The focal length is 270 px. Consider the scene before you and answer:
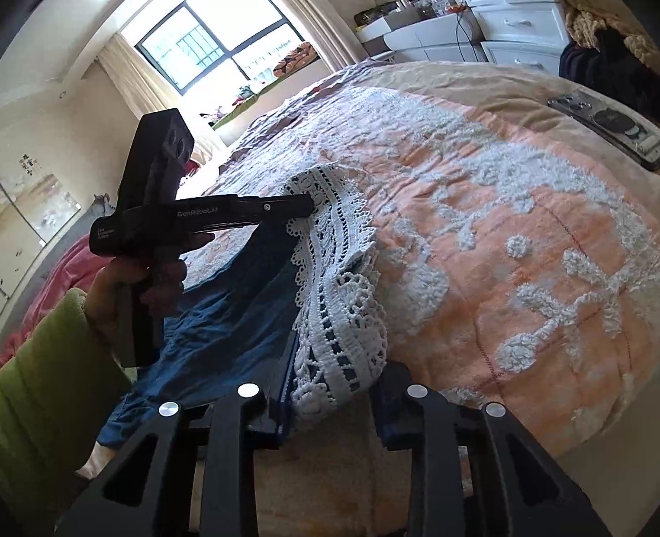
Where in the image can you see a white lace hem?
[338, 318]

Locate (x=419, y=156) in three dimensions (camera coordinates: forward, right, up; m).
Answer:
(0.241, 0.090, 0.113)

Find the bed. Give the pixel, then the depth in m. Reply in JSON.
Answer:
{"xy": [551, 232], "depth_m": 0.107}

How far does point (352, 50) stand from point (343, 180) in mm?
2816

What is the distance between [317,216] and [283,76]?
2912 millimetres

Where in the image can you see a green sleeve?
(45, 379)

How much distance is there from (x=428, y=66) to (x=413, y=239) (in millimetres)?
510

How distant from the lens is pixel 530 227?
11.8cm

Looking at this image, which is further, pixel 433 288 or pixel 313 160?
pixel 313 160

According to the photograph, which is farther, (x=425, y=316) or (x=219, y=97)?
(x=219, y=97)

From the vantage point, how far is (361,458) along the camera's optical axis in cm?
10.5

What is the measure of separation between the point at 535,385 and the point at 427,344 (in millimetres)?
58

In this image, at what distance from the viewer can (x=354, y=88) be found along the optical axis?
2.094ft

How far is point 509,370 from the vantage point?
0.092m

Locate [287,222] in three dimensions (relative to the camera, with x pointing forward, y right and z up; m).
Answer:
(0.215, -0.035, 0.038)

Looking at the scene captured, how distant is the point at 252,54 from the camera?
249.9 cm

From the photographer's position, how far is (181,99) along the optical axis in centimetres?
204.3

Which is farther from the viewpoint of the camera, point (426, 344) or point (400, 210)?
point (400, 210)

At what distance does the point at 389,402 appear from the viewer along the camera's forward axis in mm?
74

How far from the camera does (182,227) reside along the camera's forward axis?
0.144 metres
